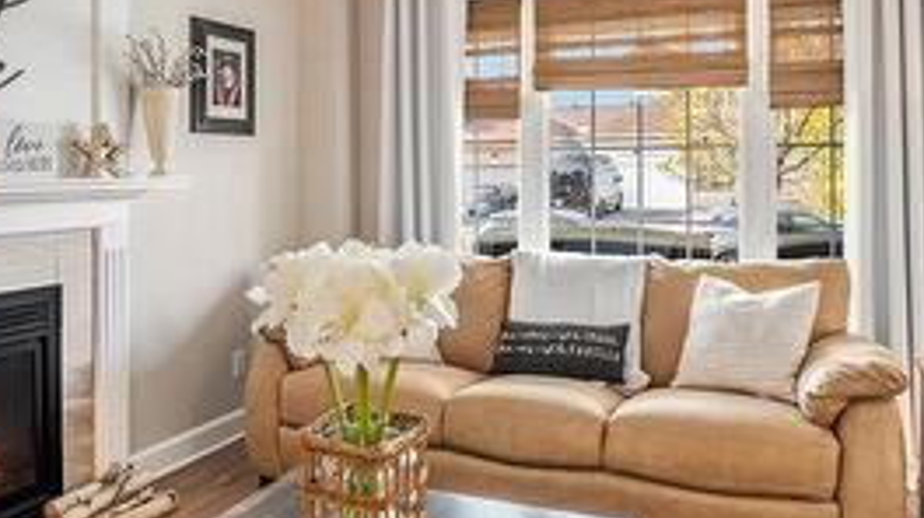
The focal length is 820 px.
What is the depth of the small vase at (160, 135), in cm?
326.4
